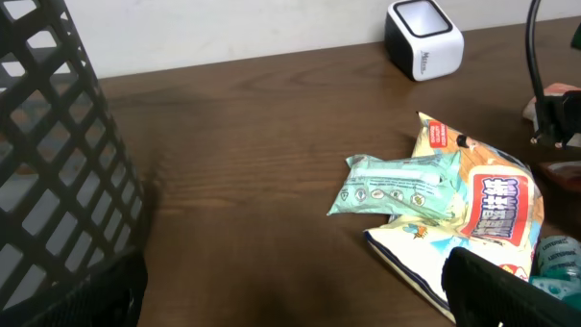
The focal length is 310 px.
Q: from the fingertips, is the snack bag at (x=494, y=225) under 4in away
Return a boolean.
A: False
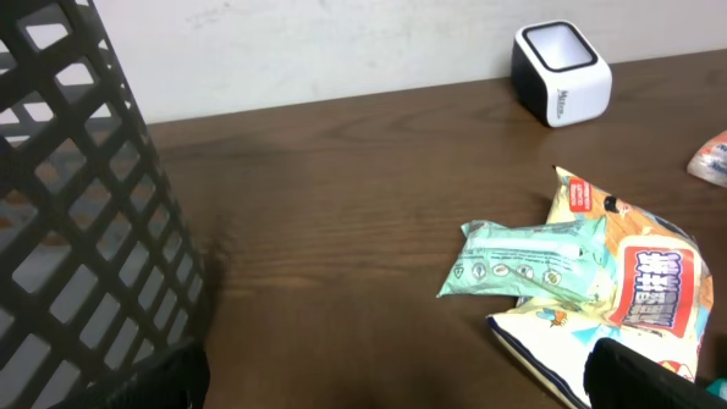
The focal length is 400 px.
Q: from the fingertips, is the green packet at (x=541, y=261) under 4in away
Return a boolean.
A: False
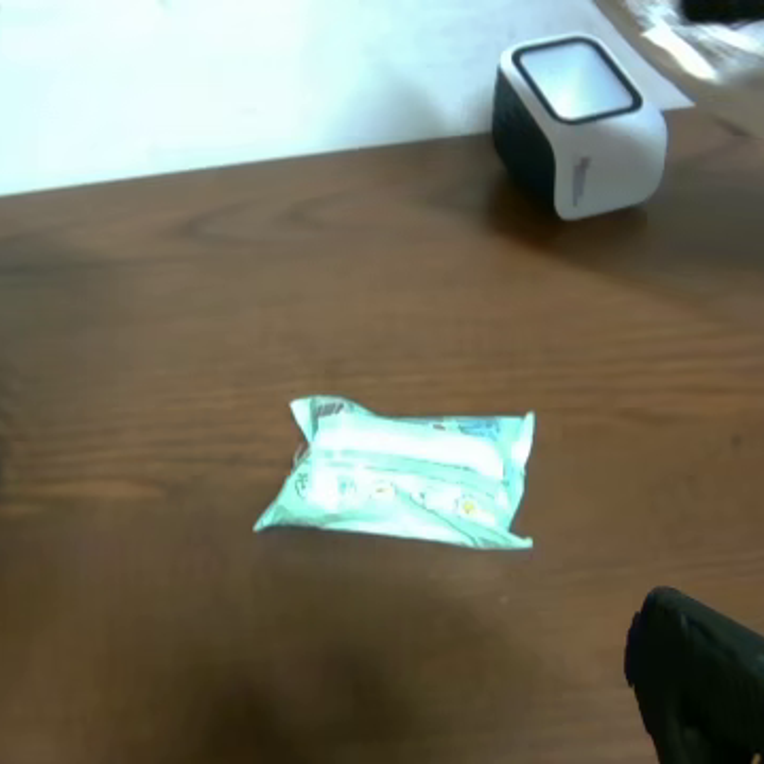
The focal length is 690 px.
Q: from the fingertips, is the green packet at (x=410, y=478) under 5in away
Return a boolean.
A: False
